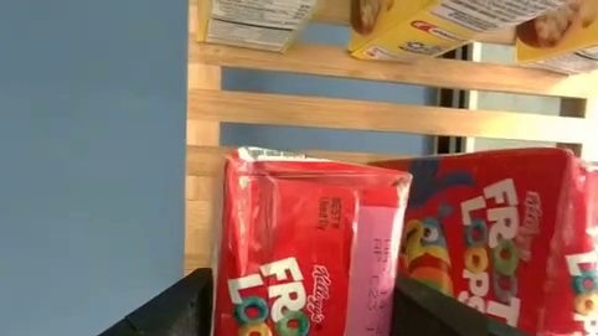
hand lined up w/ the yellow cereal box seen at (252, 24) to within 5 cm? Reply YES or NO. NO
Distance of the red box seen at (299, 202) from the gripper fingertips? The gap is 3.2 cm.
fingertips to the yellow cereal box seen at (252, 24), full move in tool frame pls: Go 1.5 cm to the left, 7.4 cm up and 9.0 cm forward.
